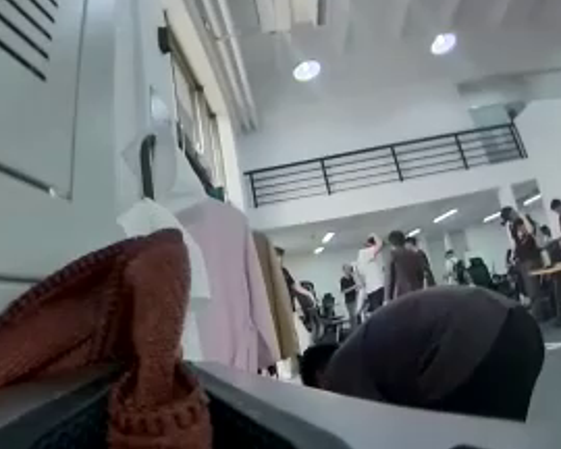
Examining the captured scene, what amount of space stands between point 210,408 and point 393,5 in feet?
19.30

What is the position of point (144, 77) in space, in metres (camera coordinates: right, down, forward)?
(-0.686, -0.814, 1.497)

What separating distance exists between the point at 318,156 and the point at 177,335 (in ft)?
20.62

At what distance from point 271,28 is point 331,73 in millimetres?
1542

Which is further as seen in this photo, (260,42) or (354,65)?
(354,65)

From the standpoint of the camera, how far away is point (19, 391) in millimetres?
59

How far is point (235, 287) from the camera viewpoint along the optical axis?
945mm

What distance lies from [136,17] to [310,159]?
189.08 inches

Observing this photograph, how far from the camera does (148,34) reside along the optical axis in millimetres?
1714

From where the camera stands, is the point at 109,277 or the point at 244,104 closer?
the point at 109,277

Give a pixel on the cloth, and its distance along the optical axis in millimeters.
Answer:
[146,371], 77 millimeters

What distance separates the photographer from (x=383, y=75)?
5.81 m

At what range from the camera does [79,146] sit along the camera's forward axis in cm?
9.8

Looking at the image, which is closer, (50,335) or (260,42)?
(50,335)

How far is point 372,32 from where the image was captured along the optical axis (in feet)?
16.27

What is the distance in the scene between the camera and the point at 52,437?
5.0 cm

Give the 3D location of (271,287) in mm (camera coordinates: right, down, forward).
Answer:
(-35, 285, 1457)

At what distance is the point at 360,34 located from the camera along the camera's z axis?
497.7 centimetres
